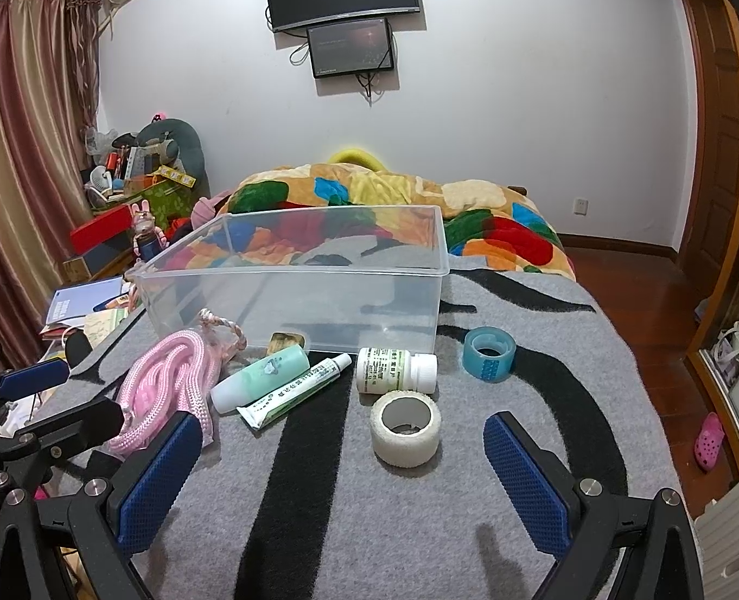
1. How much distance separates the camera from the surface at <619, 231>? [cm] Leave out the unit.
167.9
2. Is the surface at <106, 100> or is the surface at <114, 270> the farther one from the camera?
surface at <106, 100>
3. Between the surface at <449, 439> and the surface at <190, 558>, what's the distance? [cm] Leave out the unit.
15.8
